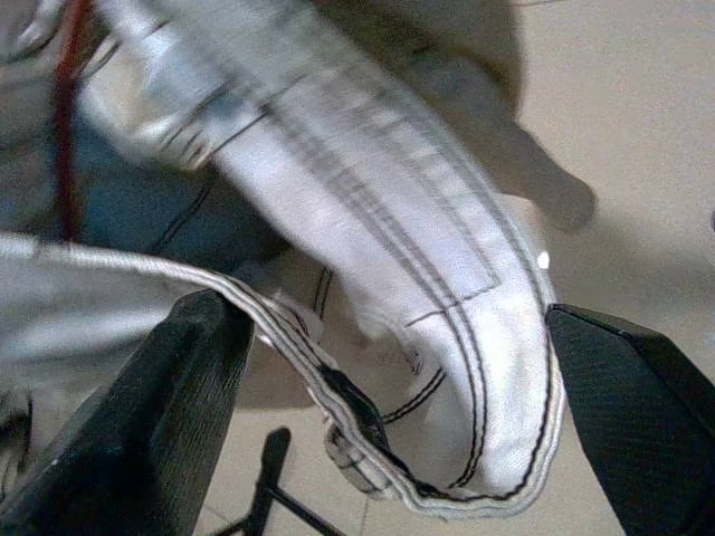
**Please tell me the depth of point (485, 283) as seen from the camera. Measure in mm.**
115 mm

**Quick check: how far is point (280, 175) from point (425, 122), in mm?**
40 mm

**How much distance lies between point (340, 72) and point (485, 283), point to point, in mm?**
65 mm

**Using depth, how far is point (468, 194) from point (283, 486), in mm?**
993 mm

